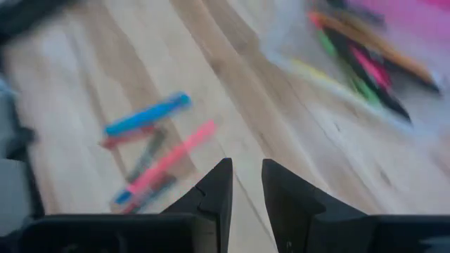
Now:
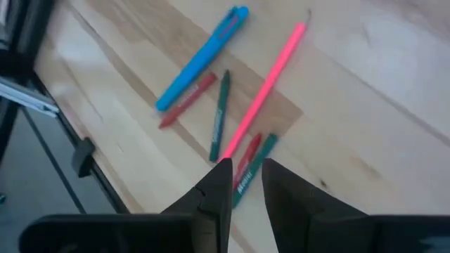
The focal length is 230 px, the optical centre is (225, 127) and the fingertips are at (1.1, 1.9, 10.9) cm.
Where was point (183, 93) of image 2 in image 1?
[129, 129]
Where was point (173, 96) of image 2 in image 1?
[120, 127]
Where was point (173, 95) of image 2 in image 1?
[120, 127]
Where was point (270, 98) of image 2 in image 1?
[183, 155]
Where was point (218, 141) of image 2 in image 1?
[139, 170]
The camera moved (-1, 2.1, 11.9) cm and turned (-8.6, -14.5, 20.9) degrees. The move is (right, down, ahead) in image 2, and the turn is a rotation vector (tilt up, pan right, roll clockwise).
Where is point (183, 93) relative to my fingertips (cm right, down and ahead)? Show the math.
Same point in image 1: (129, 129)
Lens distortion: small
With the camera's turn undone = (129, 129) rotated by (8.6, 14.5, -20.9) degrees = (191, 118)
Parallax in y = 118 − 93 = 25 px
Pixels from centre = 118 − 127 = -9 px
Depth = (focal length × move down − pixels from centre × move ahead) ÷ parallax = (230 × 2.1 − (-9) × 11.9) ÷ 25 = (483 − (-107.1)) ÷ 25 = 590.1 ÷ 25 = 23.6 cm
Right of the camera = (x − centre x) × depth ÷ focal length = (183 − 225) × 23.6 ÷ 230 = -4.3 cm
Down from the camera = (y − centre y) × depth ÷ focal length = (93 − 127) × 23.6 ÷ 230 = -3.5 cm
Offset = (right, down, depth) − fingertips = (-4.3, -3.5, 23.6) − (1.1, 1.9, 10.9) = (-5.4, -5.4, 12.7) cm
Is that point where the fingertips would close? no
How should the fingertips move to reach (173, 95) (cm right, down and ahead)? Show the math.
Same point in image 1: (120, 127)
Lens distortion: small
With the camera's turn undone = (120, 127) rotated by (8.6, 14.5, -20.9) degrees = (183, 119)
Parallax in y = 119 − 95 = 24 px
Pixels from centre = 119 − 127 = -8 px
Depth = (focal length × move down − pixels from centre × move ahead) ÷ parallax = (230 × 2.1 − (-8) × 11.9) ÷ 24 = (483 − (-95.2)) ÷ 24 = 578.2 ÷ 24 = 24.1 cm
Right of the camera = (x − centre x) × depth ÷ focal length = (173 − 225) × 24.1 ÷ 230 = -5.4 cm
Down from the camera = (y − centre y) × depth ÷ focal length = (95 − 127) × 24.1 ÷ 230 = -3.4 cm
Offset = (right, down, depth) − fingertips = (-5.4, -3.4, 24.1) − (1.1, 1.9, 10.9) = (-6.5, -5.3, 13.2) cm
Is that point where the fingertips would close? no
